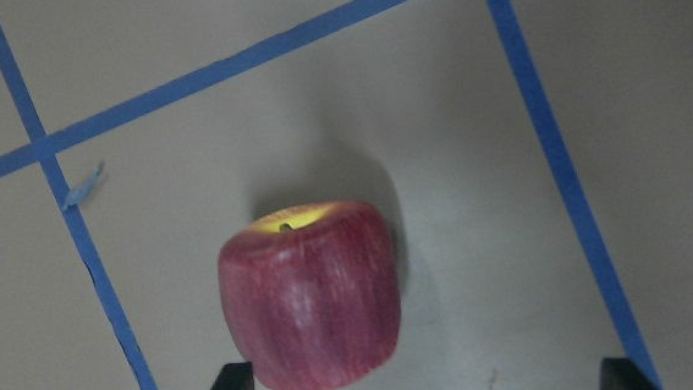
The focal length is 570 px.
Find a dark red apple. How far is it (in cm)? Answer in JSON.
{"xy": [307, 276], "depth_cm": 21.2}
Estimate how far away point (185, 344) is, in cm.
29.1
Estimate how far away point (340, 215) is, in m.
0.23
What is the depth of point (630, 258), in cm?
26.0
